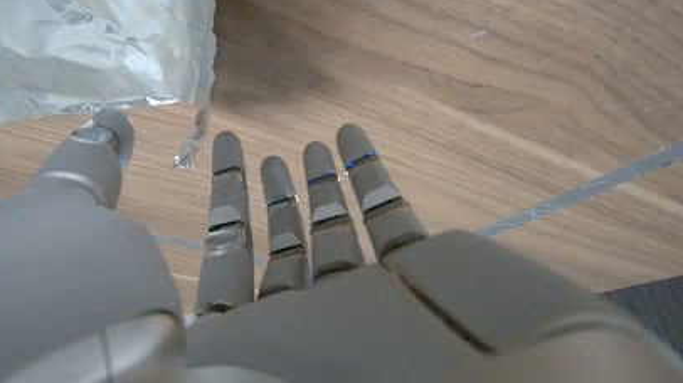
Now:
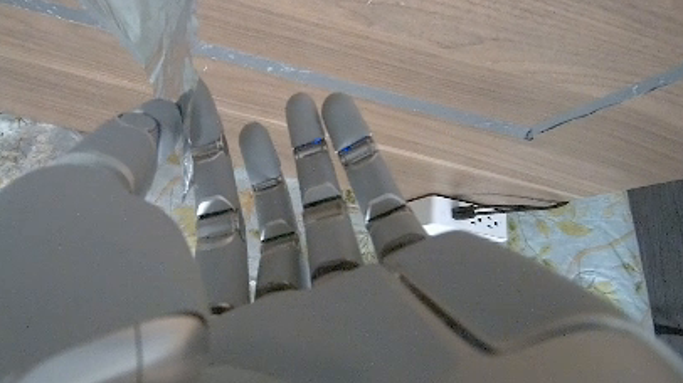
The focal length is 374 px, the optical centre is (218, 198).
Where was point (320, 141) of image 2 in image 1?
moved
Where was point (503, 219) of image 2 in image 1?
hidden
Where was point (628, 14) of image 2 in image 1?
hidden
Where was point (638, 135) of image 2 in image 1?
hidden
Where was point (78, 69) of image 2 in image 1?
out of view
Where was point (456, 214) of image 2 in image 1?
hidden
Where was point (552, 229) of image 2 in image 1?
hidden
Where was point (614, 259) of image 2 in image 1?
hidden
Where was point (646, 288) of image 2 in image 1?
out of view
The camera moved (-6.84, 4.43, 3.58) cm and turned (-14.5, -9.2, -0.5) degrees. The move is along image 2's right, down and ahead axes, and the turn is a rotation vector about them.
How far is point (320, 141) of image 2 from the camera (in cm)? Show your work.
In image 1: it moved, so can't triangulate
Depth: about 15.5 cm
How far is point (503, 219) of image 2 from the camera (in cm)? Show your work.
In image 1: hidden, so can't triangulate
Depth: about 59.7 cm
